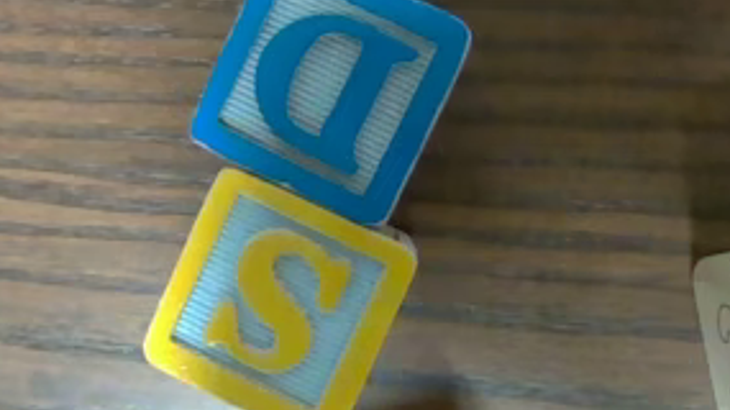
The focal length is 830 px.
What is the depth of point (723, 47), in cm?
13.4
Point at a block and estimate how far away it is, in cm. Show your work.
Location: (339, 60)
Opposite edges: (231, 36), (428, 130)
Span in pixels = sqrt((428 - 231)**2 + (130 - 36)**2) = 218 px
True span ~ 2.9 cm
Distance = focal length * true span / span in pixels = 830 * 2.9 / 218 = 11.0 cm
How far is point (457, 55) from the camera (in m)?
0.11
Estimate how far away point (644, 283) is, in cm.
13.7
